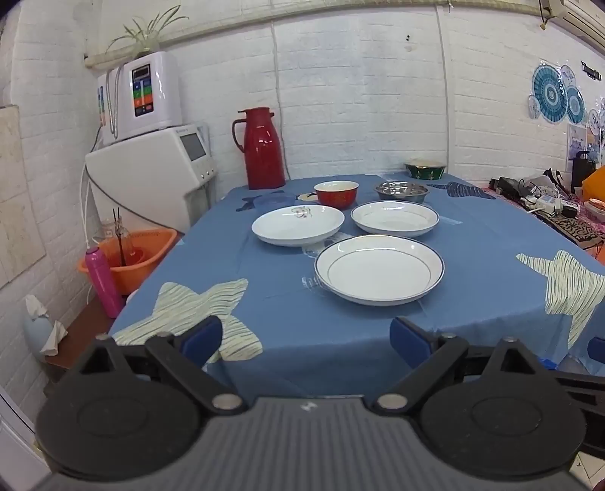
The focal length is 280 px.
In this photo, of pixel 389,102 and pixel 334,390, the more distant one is pixel 389,102.
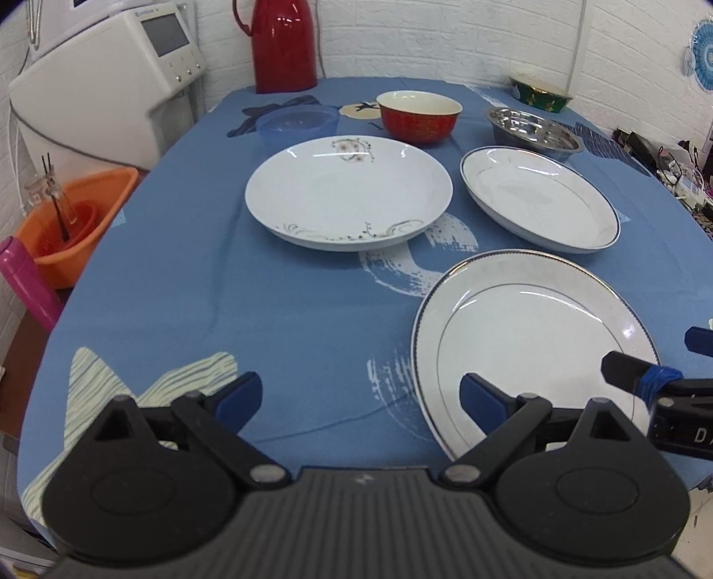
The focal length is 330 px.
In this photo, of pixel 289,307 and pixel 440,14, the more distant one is pixel 440,14.
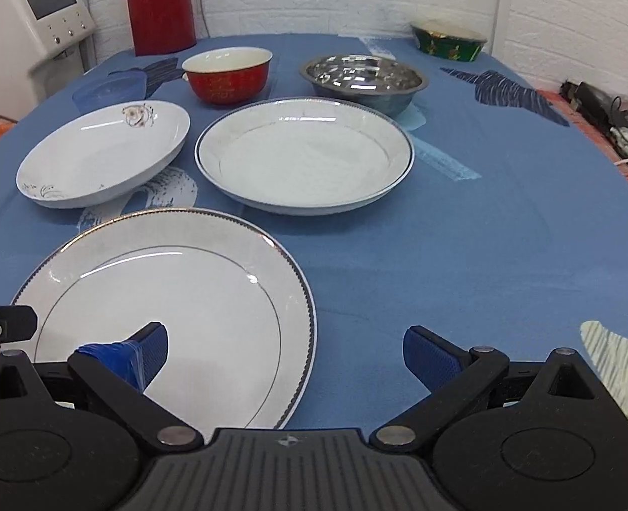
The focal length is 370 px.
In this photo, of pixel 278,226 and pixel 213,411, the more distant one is pixel 278,226.
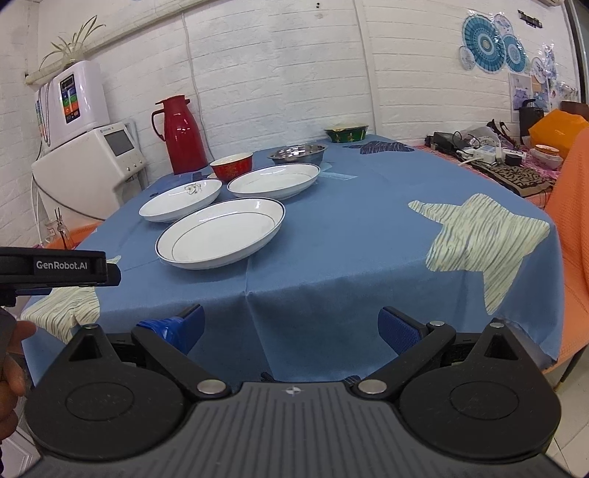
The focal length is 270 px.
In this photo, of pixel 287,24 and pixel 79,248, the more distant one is pixel 287,24.
